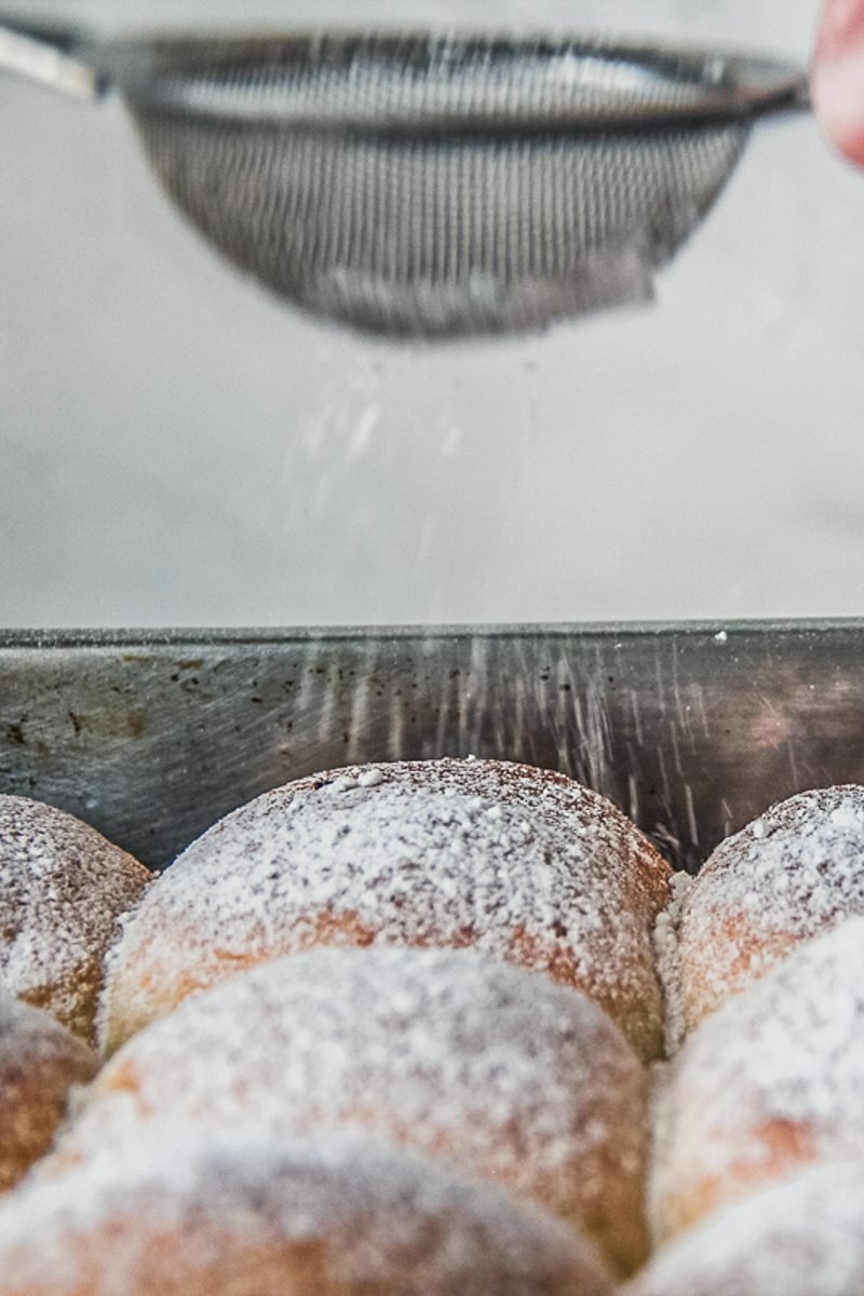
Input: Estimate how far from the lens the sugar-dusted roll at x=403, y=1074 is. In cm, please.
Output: 23.9
